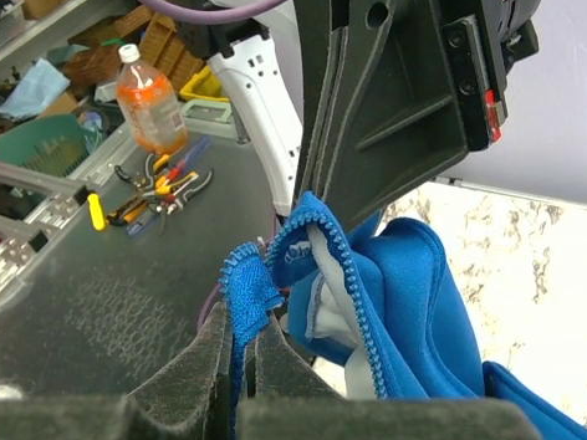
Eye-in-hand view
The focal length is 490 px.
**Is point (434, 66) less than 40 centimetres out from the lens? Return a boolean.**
True

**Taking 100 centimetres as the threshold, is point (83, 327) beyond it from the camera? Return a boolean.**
False

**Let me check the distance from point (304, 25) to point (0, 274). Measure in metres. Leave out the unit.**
0.772

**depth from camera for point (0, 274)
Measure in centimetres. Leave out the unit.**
76.8

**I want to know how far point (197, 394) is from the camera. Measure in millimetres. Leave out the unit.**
77

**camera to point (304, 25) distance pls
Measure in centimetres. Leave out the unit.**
18.9

